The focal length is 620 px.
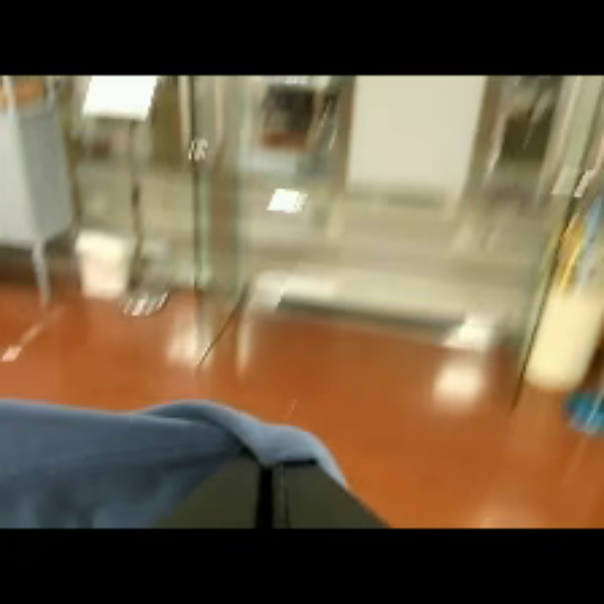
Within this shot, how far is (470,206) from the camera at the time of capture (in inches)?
100.54

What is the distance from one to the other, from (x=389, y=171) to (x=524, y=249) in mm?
643

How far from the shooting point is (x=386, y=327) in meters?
2.940

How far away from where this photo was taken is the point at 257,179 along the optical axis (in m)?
2.813

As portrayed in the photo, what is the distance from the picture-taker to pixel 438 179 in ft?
8.346

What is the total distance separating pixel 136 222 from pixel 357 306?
1.189 meters

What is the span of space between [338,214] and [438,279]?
0.532 meters

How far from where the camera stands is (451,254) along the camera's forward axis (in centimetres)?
268.9

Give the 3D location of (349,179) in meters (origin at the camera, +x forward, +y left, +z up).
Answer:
(2.676, -0.376, 0.680)

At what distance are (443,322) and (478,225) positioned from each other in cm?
48.8

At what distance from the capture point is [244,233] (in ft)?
9.754

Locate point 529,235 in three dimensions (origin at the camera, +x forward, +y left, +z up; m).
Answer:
(2.524, -1.090, 0.410)

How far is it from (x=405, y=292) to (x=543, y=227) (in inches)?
25.07

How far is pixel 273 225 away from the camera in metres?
2.909

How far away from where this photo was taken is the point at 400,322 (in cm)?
292.1

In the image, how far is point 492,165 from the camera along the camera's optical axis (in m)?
2.442

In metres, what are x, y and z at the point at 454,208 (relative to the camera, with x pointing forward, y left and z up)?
(2.583, -0.802, 0.532)

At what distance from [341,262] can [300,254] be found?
0.647 feet
